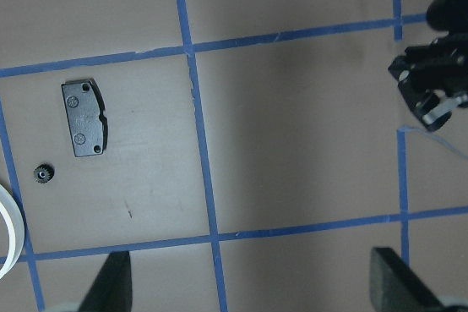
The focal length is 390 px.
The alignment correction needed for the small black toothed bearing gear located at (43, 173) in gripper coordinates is 229 mm left and 49 mm down.
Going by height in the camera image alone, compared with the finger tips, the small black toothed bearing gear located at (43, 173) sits higher.
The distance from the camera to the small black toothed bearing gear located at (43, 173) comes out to 481 mm.
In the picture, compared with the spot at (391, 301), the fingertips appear higher.
